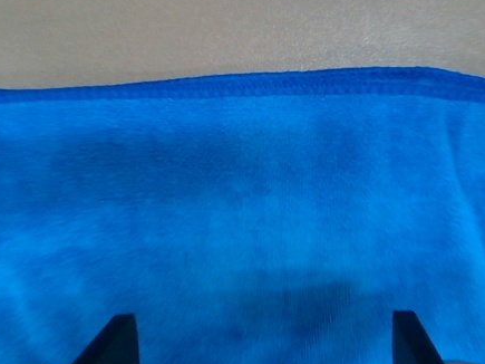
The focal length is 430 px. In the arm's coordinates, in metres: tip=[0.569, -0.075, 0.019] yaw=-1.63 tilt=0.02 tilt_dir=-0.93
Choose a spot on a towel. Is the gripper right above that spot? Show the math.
Towel: pixel (264, 212)
Spot straight below the gripper: (266, 302)
Offset right in the picture ~ 0.000 m
Offset up in the picture ~ 0.038 m
Picture right, in the arm's axes = (cos(yaw), sin(yaw)) = (cos(-1.63), sin(-1.63)) = (-0.059, -0.998)
Picture up, in the arm's axes = (-sin(yaw), cos(yaw)) = (0.998, -0.059)
Move = offset right * picture right + offset up * picture up = 0.000 * (-0.059, -0.998) + 0.038 * (0.998, -0.059) = (0.038, -0.002) m
New position = tip + move = (0.569, -0.075) + (0.038, -0.002) = (0.607, -0.077) m
Length of the move = sqrt(0.038**2 + (-0.002)**2) = 0.038 m
Lined up (within 0.02 m)? 0.038 >= 0.02, so no
